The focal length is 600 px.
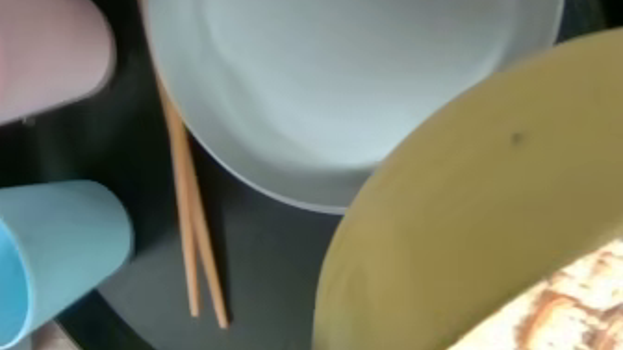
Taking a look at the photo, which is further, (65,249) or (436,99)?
(65,249)

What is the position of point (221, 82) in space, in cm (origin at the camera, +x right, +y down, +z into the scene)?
(-4.5, -4.6, 30.0)

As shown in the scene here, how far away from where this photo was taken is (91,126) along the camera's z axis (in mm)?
347

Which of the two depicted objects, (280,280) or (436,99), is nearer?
(436,99)

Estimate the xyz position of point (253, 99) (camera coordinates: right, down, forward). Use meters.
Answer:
(-0.029, -0.038, 0.297)

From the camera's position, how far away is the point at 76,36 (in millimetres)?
286

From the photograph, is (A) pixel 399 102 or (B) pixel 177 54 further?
(B) pixel 177 54

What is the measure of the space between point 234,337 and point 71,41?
0.581 feet

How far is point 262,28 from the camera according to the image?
0.942ft

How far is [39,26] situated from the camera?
262mm

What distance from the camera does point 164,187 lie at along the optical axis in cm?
33.4

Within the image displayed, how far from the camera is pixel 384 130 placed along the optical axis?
0.272m

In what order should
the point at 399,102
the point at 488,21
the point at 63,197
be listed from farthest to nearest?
the point at 63,197 > the point at 399,102 > the point at 488,21

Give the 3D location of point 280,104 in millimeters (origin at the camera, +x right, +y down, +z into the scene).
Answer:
(-15, -34, 292)

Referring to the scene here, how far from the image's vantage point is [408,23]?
257mm

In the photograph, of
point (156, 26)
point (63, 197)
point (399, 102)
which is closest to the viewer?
point (399, 102)

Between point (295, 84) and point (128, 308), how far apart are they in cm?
17.9

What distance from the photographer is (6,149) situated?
1.213 ft

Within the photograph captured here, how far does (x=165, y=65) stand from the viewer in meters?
0.290

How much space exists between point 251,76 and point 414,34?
0.275 ft

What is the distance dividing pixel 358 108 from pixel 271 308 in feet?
0.389

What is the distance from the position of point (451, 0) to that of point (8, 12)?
7.25 inches

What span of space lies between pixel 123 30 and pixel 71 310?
0.172 m
